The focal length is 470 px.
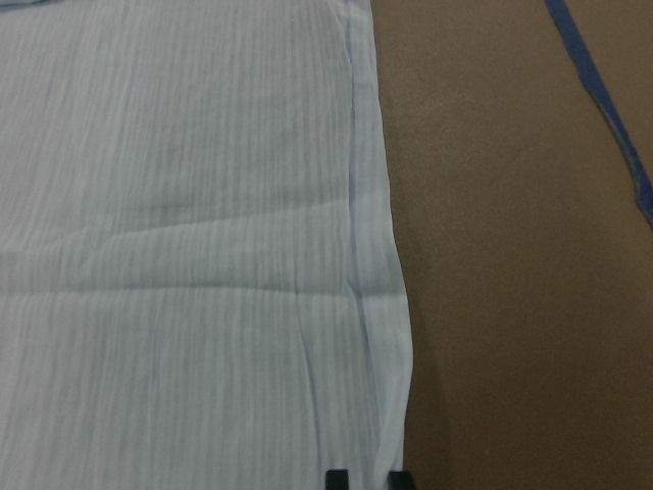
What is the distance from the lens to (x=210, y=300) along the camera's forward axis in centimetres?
19.5

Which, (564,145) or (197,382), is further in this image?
(564,145)

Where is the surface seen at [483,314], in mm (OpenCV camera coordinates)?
(60, 27, 181)

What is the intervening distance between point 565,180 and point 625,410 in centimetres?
9.4

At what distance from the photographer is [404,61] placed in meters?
0.239

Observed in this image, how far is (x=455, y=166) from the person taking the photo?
210 millimetres

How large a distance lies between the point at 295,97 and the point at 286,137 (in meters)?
0.024

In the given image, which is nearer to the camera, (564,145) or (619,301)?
(619,301)

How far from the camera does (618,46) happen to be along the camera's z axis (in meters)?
0.229

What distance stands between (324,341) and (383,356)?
23 mm

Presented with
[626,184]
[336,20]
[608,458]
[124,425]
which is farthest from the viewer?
[336,20]

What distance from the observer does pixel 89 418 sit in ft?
0.592

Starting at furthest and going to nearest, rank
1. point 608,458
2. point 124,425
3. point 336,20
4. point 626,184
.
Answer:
point 336,20 → point 626,184 → point 124,425 → point 608,458

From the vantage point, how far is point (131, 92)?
250mm

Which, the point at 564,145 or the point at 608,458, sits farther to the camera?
the point at 564,145

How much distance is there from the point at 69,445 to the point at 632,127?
26.8cm

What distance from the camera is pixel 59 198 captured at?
22.6cm

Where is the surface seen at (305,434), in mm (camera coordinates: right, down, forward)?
(-8, 69, 170)

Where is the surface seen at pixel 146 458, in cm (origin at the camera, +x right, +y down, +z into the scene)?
(-6.6, 7.9, 17.2)

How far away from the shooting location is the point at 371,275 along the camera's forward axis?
190mm

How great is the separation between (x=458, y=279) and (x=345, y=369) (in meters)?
0.057

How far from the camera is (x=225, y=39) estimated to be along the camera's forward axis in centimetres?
25.9

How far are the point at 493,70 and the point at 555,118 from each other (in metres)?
0.039
